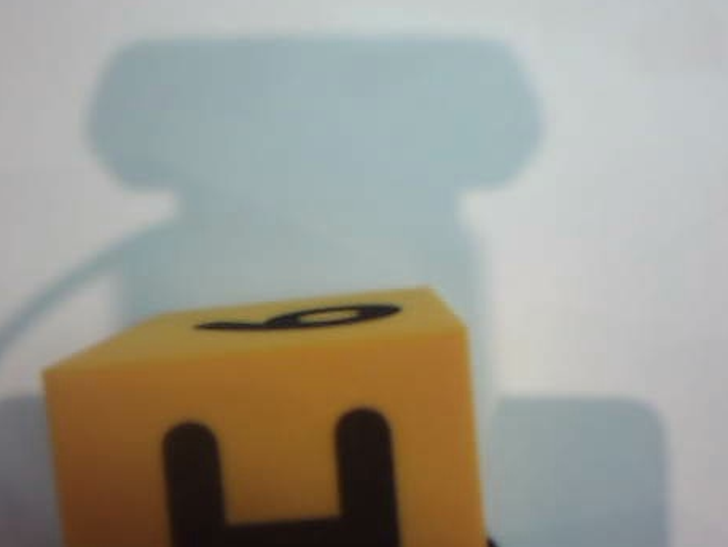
Quick one: depth of the spot at (285, 83)?
Answer: 5.2 inches.
Quick one: depth of the spot at (703, 188)?
Answer: 5.2 inches.
Quick one: depth of the spot at (614, 359)?
Answer: 5.2 inches.
Quick one: depth of the spot at (252, 402)?
Answer: 2.9 inches.
Quick one: depth of the spot at (709, 523)?
Answer: 5.1 inches.
Quick one: depth of the spot at (185, 348)?
Answer: 3.1 inches.
